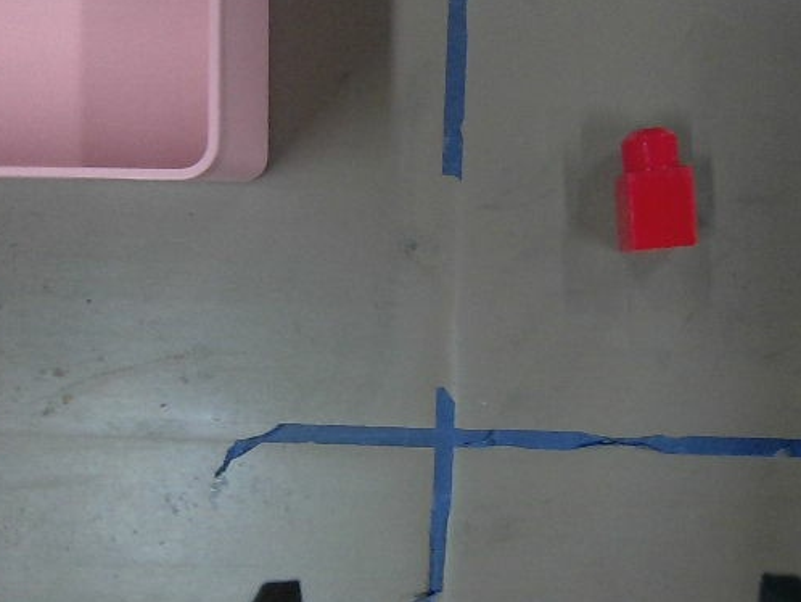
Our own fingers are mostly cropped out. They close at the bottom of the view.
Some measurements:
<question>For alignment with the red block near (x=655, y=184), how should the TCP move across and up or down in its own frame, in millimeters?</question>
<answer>72 millimeters to the right; 101 millimeters up.</answer>
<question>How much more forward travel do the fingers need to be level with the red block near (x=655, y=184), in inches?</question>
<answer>7.8 inches.</answer>
